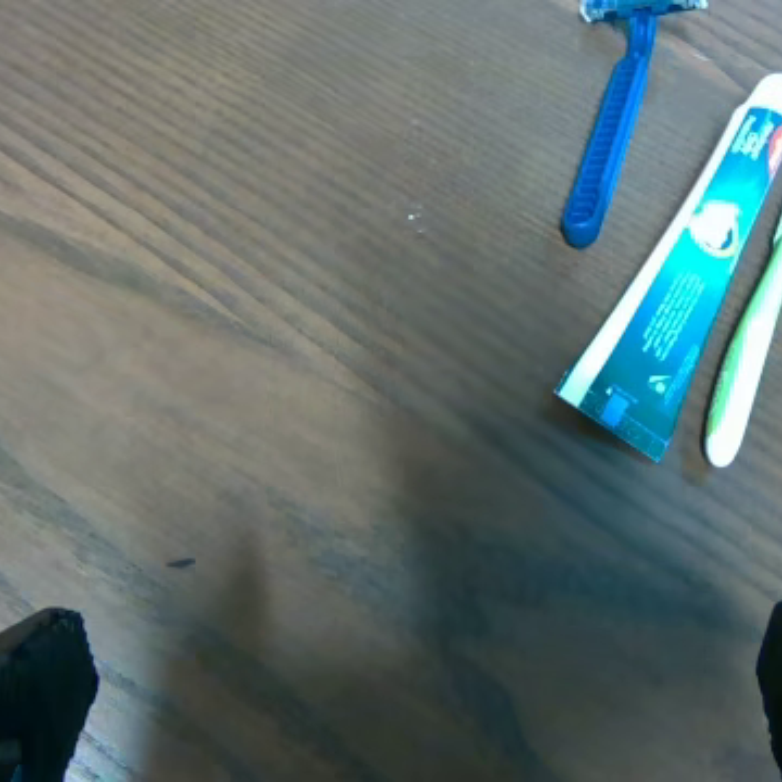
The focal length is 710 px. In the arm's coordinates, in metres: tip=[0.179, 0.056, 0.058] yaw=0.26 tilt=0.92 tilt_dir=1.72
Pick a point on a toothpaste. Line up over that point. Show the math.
Toothpaste: at (628, 379)
Spot straight below the gripper: (360, 678)
Offset right in the picture: about 0.069 m
Offset up in the picture: about 0.075 m
Picture right, in the arm's axes = (cos(yaw), sin(yaw)) = (cos(0.26), sin(0.26)) = (0.966, 0.257)
Picture up, in the arm's axes = (-sin(yaw), cos(yaw)) = (-0.257, 0.966)
Move = offset right * picture right + offset up * picture up = 0.069 * (0.966, 0.257) + 0.075 * (-0.257, 0.966) = (0.047, 0.090) m
New position = tip + move = (0.179, 0.056) + (0.047, 0.090) = (0.226, 0.146) m
Distance to move = sqrt(0.047^2 + 0.090^2) = 0.102 m
Lined up before moving (within 0.02 m)? 0.102 >= 0.02, so no
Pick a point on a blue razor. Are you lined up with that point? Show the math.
Blue razor: at (594, 187)
Spot straight below the gripper: (360, 678)
Offset right in the picture: about 0.068 m
Offset up in the picture: about 0.143 m
Picture right, in the arm's axes = (cos(yaw), sin(yaw)) = (cos(0.26), sin(0.26)) = (0.966, 0.257)
Picture up, in the arm's axes = (-sin(yaw), cos(yaw)) = (-0.257, 0.966)
Move = offset right * picture right + offset up * picture up = 0.068 * (0.966, 0.257) + 0.143 * (-0.257, 0.966) = (0.029, 0.156) m
New position = tip + move = (0.179, 0.056) + (0.029, 0.156) = (0.208, 0.212) m
Distance to move = sqrt(0.029^2 + 0.156^2) = 0.159 m
Lined up (within 0.02 m)? 0.159 >= 0.02, so no
